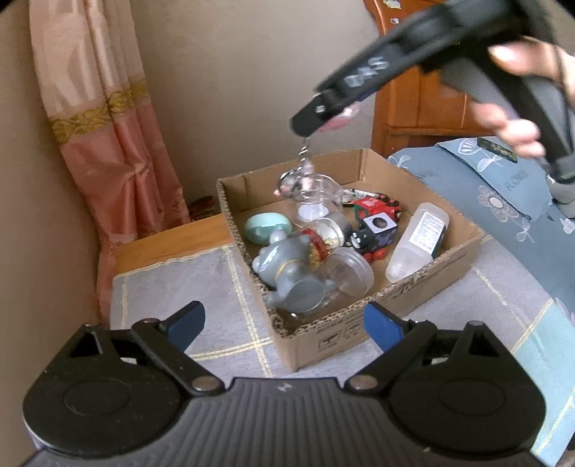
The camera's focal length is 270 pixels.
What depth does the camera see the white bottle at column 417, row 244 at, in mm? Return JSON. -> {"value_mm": 232}
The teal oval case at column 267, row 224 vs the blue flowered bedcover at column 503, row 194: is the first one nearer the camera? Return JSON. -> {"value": true}
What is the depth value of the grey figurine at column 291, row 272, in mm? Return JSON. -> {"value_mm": 184}
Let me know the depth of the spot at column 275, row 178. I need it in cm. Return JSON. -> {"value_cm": 37.1}
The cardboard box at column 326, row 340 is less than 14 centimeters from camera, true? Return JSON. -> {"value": false}
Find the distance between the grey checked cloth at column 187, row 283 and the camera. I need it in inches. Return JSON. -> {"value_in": 11.6}
